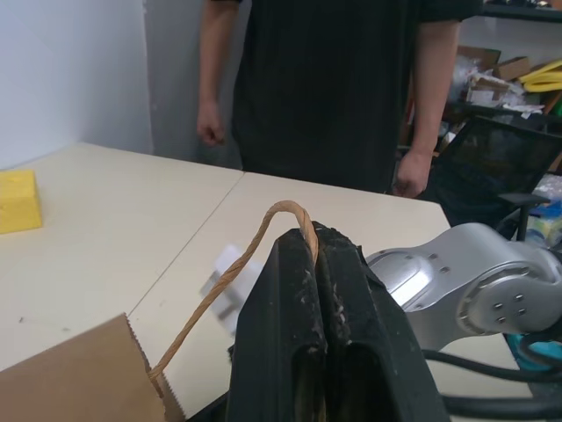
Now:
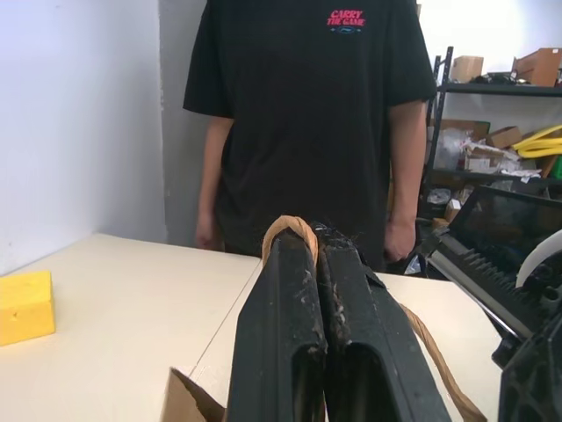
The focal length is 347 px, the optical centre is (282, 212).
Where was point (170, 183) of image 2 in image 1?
[157, 95]
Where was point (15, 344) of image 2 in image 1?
[4, 235]
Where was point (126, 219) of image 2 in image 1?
[111, 130]
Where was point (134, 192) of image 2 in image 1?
[119, 101]
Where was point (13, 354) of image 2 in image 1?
[3, 243]
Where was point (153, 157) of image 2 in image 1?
[137, 66]
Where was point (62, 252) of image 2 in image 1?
[46, 158]
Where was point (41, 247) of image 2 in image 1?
[24, 151]
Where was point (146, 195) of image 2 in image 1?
[131, 106]
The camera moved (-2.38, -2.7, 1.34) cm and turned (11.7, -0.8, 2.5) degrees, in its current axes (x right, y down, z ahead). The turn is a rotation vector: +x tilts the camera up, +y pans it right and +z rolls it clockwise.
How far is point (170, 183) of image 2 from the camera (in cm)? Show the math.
Same point in image 1: (157, 95)
Lens distortion: small
Corrected for the turn = (157, 95) rotated by (-11.7, 0.8, -2.5) degrees = (165, 175)
Shift in y = 175 − 183 = -8 px, too small to triangulate
Depth ≈ 105.2 cm
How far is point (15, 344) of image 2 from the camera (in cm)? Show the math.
Same point in image 1: (4, 235)
Lens distortion: too large to triangulate
Depth ≈ 41.5 cm
